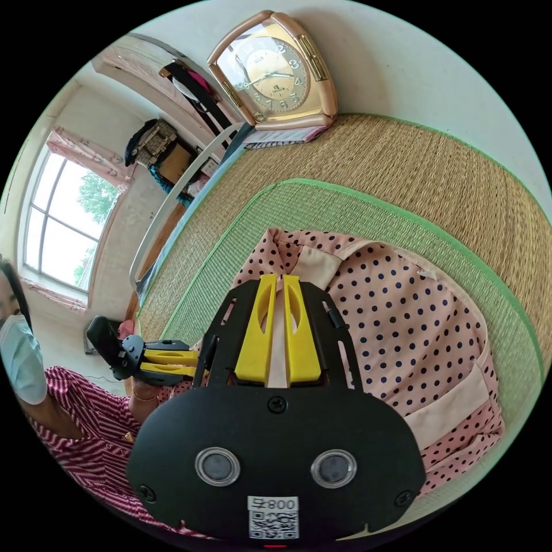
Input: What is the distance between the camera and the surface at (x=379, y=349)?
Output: It's about 145mm away.
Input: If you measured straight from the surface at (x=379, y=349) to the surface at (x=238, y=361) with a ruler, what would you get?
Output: About 157mm.
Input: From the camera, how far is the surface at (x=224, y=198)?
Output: Roughly 429mm.
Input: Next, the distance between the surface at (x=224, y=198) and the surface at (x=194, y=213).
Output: roughly 174mm
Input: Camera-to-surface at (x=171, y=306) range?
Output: About 429mm from the camera.
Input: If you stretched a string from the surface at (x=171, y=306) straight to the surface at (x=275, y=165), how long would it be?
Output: That's roughly 490mm.
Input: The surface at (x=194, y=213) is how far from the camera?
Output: Estimated at 520mm.
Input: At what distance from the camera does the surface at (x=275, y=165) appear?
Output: Looks like 343mm.
